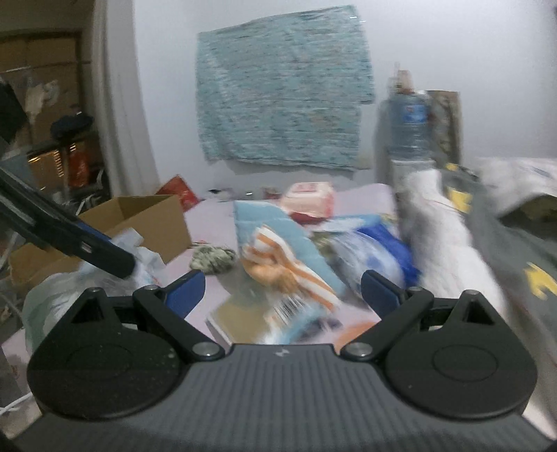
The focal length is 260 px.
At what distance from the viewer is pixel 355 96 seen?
5.186ft

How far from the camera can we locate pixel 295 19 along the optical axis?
58.51 inches

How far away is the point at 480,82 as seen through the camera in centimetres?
120.2

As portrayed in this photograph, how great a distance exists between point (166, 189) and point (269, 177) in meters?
0.79

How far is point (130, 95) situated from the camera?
1.40m

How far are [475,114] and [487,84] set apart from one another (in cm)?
25.9

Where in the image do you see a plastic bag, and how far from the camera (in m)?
(70, 288), 0.200 m

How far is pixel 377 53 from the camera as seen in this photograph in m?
1.41

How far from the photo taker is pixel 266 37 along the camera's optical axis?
158.9 centimetres

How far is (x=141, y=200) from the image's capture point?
1.831 ft

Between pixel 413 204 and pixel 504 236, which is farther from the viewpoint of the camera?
pixel 413 204

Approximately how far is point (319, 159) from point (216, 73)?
1.04 meters

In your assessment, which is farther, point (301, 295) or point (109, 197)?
point (109, 197)

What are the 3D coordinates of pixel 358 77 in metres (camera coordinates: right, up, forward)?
(0.513, 0.892, 1.523)

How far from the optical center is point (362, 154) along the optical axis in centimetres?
172.4

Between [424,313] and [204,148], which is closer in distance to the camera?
[424,313]

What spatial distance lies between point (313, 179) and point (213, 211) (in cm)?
125.8

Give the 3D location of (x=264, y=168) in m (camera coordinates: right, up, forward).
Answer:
(-0.128, 0.335, 1.999)
